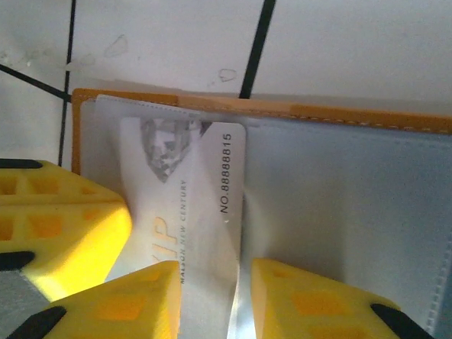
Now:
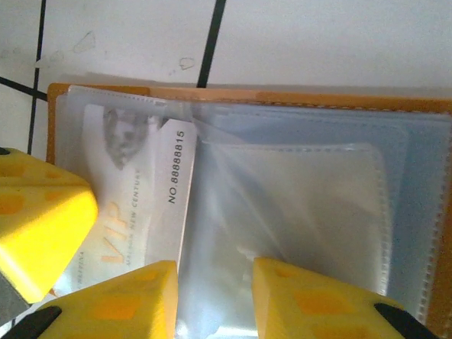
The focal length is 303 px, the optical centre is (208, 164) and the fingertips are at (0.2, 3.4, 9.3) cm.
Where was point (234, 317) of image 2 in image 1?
out of view
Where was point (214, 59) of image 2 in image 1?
[258, 71]
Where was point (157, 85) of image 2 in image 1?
[195, 95]
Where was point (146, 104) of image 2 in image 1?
[182, 115]
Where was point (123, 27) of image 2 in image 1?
[157, 33]
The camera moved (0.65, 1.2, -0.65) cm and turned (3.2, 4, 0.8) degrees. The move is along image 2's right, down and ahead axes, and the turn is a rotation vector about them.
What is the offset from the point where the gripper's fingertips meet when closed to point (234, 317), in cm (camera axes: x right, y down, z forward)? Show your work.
In image 1: out of view, so can't triangulate
Depth ~ 9.9 cm
Right of the camera = (x - centre x) * depth / focal length = (234 - 208) * 9.9 / 303 = 0.8 cm
Down from the camera = (y - centre y) * depth / focal length = (317 - 164) * 9.9 / 303 = 5.0 cm
From the fingertips = (right, down, depth) - fingertips = (0.8, 5.0, 9.9) - (0.2, 3.4, 9.3) = (0.6, 1.6, 0.6) cm
Is that point where the fingertips would close? maybe
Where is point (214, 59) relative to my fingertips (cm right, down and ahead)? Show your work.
In image 1: (258, 71)
Lens distortion: small
Without the rotation = (258, 71) rotated by (-3.2, -4, -0.8) degrees = (235, 89)
Parallax in y = 89 - 59 = 30 px
Pixels from centre = 89 - 164 = -75 px
Depth = (focal length * move down - pixels from centre * move ahead) / parallax = (303 * 1.2 - (-75) * (-0.65)) / 30 = (363.6 - 48.75) / 30 = 314.85 / 30 = 10.5 cm
Right of the camera = (x - centre x) * depth / focal length = (214 - 208) * 10.5 / 303 = 0.2 cm
Down from the camera = (y - centre y) * depth / focal length = (59 - 164) * 10.5 / 303 = -3.6 cm
From the fingertips = (right, down, depth) - fingertips = (0.2, -3.6, 10.5) - (0.2, 3.4, 9.3) = (0.0, -7.0, 1.2) cm
Is that point where the fingertips would close? no
